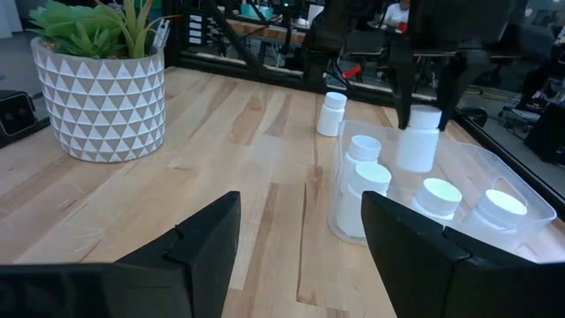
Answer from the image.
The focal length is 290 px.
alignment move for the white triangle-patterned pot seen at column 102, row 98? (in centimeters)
left: 20.2, up: 0.7
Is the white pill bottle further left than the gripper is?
No
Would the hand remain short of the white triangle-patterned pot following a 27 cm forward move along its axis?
No
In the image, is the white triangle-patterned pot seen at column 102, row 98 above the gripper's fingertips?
Yes
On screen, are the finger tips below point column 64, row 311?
No
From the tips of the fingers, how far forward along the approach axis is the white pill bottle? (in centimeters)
20.1
